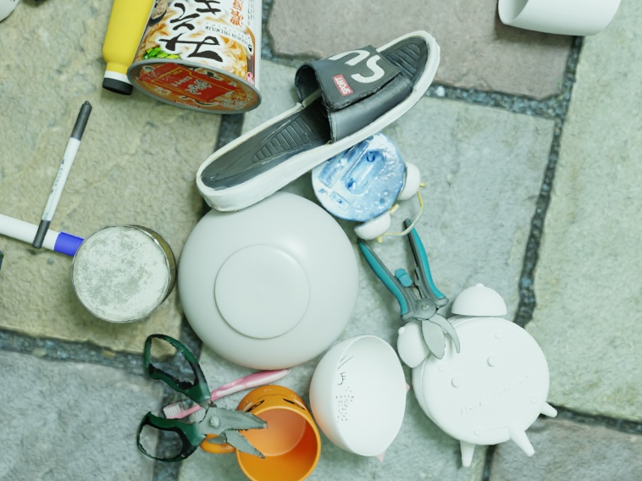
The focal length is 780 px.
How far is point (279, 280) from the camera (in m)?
0.700
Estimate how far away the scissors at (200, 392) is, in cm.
71.2
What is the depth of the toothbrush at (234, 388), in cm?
77.8
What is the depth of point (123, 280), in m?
0.700
